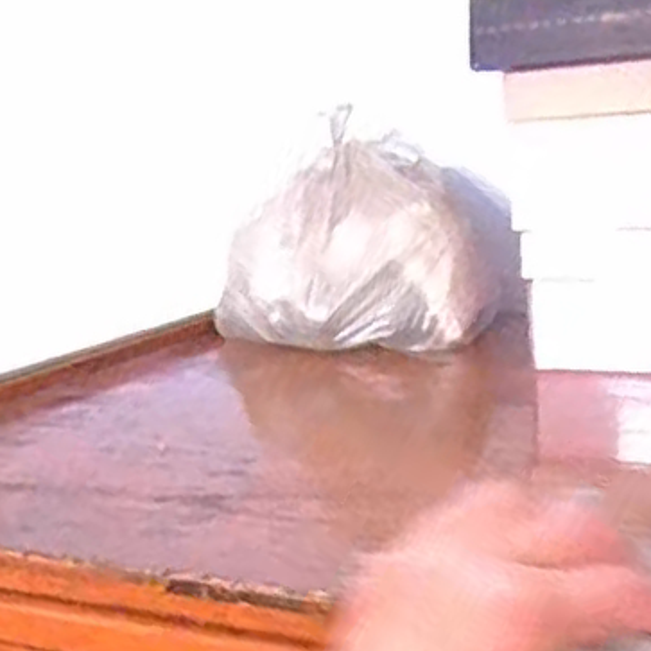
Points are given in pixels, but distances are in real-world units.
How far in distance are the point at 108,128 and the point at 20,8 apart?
21.3cm

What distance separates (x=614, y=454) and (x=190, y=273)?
1059mm

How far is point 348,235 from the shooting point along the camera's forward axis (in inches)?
35.23

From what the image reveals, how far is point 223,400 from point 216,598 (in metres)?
0.410

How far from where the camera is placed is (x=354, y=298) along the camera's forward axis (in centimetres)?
87.9

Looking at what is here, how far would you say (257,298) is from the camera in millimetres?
942

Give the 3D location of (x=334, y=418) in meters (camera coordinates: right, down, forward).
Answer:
(0.008, 0.077, 0.873)

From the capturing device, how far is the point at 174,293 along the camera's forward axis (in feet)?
5.684

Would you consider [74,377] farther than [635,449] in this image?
Yes

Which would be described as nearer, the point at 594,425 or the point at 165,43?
the point at 594,425

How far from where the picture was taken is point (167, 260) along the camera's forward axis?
1.724 metres

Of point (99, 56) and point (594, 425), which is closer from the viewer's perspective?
point (594, 425)

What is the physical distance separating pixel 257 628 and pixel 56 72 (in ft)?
3.998

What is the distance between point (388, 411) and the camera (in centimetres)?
87.0

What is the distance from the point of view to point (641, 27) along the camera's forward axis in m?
0.748

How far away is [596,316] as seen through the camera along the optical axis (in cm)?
77.1

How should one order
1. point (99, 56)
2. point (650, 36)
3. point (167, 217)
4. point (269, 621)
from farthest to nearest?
point (167, 217), point (99, 56), point (650, 36), point (269, 621)

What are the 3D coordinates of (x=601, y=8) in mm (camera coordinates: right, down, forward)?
(190, -217, 752)

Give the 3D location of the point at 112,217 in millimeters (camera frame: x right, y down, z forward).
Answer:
(-322, -160, 1674)

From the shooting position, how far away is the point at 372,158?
3.034 ft

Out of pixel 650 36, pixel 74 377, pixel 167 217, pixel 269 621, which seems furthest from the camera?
pixel 167 217

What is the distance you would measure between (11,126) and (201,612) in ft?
4.046

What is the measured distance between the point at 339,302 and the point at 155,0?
803 millimetres
